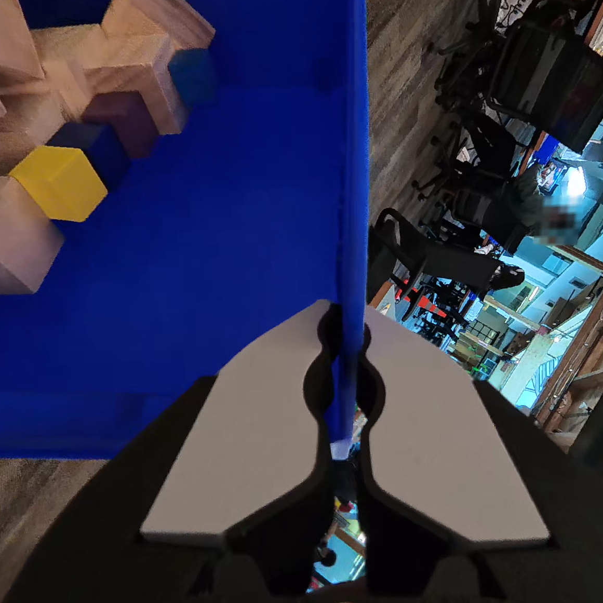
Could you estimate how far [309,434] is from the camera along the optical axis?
0.257 feet

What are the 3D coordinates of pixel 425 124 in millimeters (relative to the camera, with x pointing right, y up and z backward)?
(909, 1247, -3053)

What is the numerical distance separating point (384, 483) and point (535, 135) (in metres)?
3.31

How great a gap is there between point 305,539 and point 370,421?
0.03 metres

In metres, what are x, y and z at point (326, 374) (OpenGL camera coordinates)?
(0.007, -0.019, -0.104)

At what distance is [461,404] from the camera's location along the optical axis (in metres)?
0.08

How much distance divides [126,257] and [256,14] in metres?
0.17

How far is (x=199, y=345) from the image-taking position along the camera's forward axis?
0.676ft

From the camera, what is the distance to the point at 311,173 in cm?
25.8

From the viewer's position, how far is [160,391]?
0.20 meters

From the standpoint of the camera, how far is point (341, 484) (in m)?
3.52

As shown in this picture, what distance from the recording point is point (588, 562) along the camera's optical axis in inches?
2.06

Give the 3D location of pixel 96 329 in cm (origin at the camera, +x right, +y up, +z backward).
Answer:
(-9.8, -1.5, -21.7)

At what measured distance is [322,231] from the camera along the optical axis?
233 mm

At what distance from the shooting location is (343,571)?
136.10 inches
